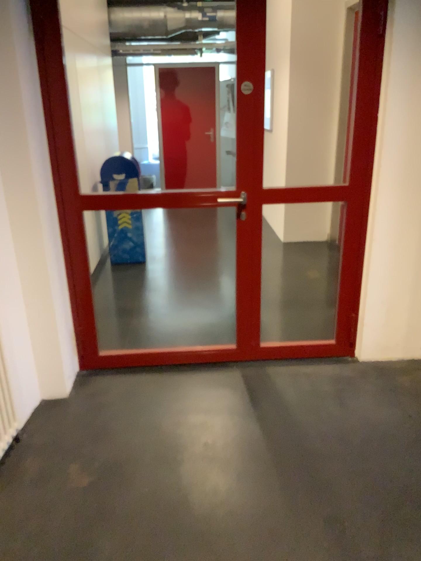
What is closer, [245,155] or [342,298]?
[245,155]

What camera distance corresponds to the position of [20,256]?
234cm

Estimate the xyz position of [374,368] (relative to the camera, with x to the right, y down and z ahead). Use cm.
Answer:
(101, 57, 289)

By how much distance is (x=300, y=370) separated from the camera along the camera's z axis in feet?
9.44

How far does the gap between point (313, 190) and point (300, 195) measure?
0.08 meters

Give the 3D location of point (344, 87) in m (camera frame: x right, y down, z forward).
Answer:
(0.72, -1.00, 2.54)

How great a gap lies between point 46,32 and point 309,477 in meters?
2.44

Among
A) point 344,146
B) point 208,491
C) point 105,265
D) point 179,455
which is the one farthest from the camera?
point 105,265

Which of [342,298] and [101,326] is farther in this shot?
[101,326]

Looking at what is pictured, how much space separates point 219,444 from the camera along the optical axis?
2264 mm

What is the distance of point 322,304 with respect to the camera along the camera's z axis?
380cm

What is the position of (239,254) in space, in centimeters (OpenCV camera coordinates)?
(17, -12, 276)

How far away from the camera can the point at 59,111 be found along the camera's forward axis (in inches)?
94.8

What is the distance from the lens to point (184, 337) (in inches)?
130

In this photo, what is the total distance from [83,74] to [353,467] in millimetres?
3942

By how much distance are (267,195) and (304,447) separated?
1.33 meters

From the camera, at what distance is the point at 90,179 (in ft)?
14.2

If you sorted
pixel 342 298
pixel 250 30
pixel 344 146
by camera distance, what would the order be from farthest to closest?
pixel 342 298, pixel 344 146, pixel 250 30

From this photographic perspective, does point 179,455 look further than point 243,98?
No

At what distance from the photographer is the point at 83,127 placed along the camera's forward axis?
167 inches

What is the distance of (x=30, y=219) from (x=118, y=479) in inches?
51.2

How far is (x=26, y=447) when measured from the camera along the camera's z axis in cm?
228

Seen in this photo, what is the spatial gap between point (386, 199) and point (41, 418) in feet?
7.24
